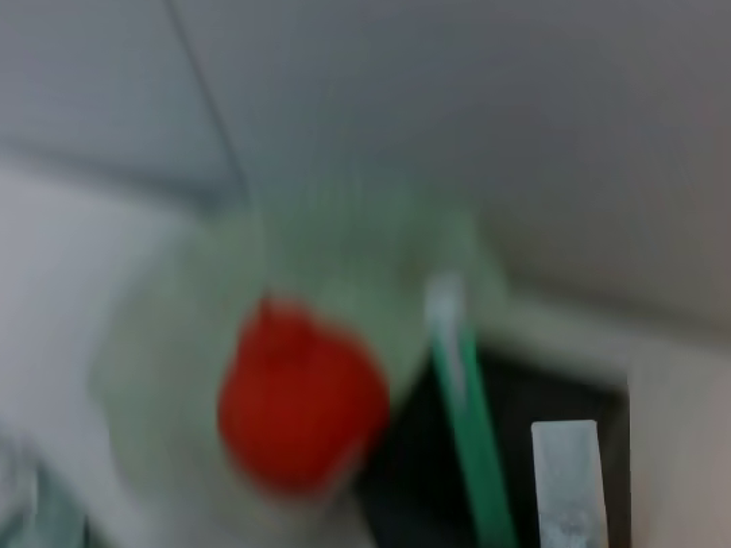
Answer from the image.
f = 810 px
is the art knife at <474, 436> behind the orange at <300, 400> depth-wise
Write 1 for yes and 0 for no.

0

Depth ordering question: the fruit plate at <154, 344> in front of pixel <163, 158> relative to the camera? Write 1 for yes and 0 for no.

1

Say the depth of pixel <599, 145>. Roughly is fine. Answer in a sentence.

From the lens, pixel <599, 145> is about 398 millimeters away.

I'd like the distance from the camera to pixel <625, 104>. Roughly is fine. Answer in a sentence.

The camera is separated from pixel <625, 104> by 376 millimeters.

